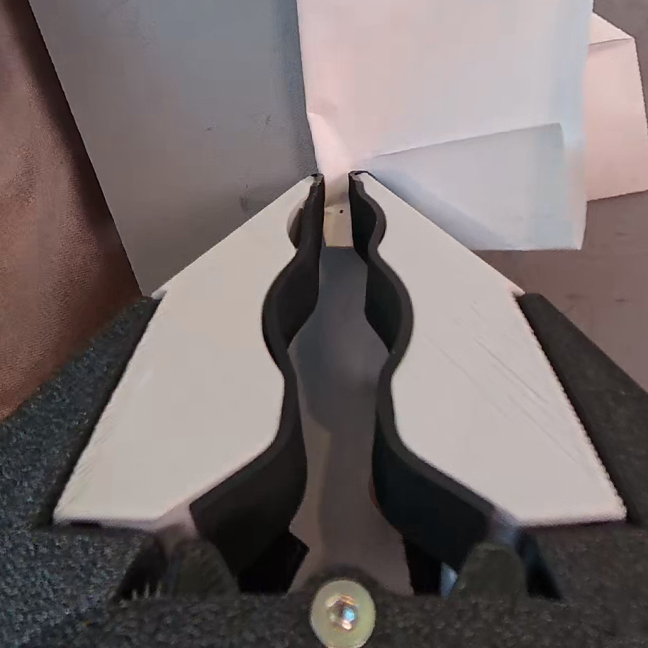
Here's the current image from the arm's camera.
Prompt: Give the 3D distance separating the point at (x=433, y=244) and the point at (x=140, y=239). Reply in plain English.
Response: Straight line: 112 mm.

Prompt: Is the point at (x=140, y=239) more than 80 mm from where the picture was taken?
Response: yep

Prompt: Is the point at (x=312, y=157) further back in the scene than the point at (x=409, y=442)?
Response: yep

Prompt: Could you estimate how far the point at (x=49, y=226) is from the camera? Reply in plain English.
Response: 224 mm, roughly.

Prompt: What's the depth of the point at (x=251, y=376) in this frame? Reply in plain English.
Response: 84 mm.

